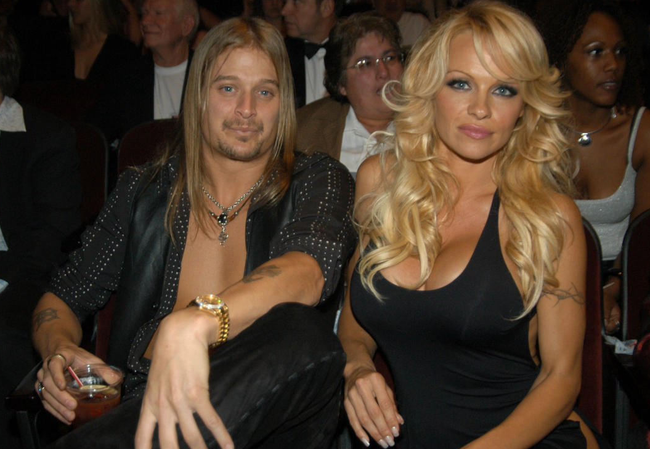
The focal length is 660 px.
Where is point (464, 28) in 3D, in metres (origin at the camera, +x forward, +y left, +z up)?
(1.64, -0.35, 0.49)

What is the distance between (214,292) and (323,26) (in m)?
2.49

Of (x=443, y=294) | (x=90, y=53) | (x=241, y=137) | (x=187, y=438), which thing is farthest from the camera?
(x=90, y=53)

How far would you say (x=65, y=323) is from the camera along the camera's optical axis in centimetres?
178

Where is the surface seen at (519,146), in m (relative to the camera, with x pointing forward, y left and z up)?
(1.72, -0.51, 0.20)

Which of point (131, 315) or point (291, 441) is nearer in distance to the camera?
point (291, 441)

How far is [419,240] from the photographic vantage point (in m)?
1.63

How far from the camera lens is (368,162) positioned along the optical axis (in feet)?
6.20

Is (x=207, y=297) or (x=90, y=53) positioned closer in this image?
(x=207, y=297)

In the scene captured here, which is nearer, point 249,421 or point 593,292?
point 249,421

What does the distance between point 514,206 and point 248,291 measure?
0.72m

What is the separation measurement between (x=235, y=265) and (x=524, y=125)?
87cm

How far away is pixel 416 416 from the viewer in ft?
5.38

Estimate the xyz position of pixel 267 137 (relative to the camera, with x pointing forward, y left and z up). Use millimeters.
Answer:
(1880, 166, 250)

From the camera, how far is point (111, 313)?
1976 mm

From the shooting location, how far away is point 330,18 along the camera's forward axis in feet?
12.8

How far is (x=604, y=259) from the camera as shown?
96.8 inches

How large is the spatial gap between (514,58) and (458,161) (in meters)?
0.31

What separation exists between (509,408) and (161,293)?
0.96m

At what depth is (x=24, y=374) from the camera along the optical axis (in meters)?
2.06

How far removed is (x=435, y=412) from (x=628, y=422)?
56 centimetres

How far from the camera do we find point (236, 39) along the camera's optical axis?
184 cm

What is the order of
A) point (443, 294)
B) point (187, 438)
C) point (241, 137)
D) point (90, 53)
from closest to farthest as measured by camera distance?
point (187, 438), point (443, 294), point (241, 137), point (90, 53)
